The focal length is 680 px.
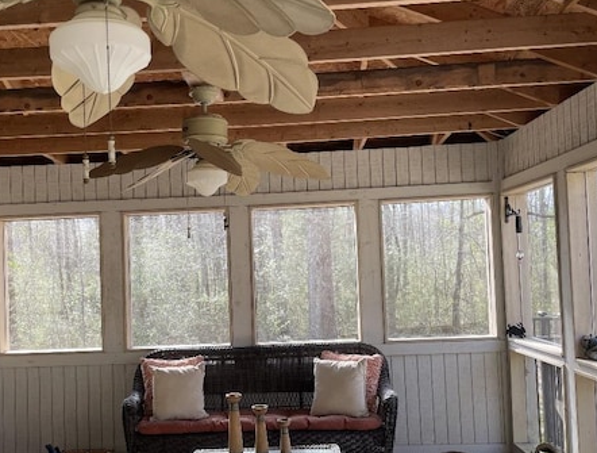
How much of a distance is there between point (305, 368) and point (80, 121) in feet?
12.7

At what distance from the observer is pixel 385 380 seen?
529cm

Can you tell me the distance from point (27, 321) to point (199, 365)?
1742 millimetres

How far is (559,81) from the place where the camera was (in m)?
4.09

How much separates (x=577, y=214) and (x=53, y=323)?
4.30 metres

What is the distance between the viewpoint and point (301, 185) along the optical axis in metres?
5.92

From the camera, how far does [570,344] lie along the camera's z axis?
4.41 metres

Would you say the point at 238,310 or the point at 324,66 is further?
the point at 238,310

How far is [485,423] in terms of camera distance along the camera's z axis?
577 cm

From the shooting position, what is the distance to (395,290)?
19.5 ft

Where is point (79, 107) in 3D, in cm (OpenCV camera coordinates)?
(-65, -35, 198)

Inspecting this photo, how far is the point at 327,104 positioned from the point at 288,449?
7.65ft

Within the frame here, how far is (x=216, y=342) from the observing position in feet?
19.4

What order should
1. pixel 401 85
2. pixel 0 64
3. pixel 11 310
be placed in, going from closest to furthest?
pixel 0 64, pixel 401 85, pixel 11 310

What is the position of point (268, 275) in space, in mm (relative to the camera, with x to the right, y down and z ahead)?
(-266, 423, 5917)

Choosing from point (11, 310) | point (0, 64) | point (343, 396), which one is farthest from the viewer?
point (11, 310)

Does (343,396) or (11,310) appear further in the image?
(11,310)

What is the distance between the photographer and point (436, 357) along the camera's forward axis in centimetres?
582

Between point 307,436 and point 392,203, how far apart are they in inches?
84.9

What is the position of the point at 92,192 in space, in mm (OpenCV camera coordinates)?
(-1821, -299, 5946)

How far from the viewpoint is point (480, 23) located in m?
3.45

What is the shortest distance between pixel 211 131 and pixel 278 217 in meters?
3.20

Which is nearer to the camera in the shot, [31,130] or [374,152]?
[31,130]
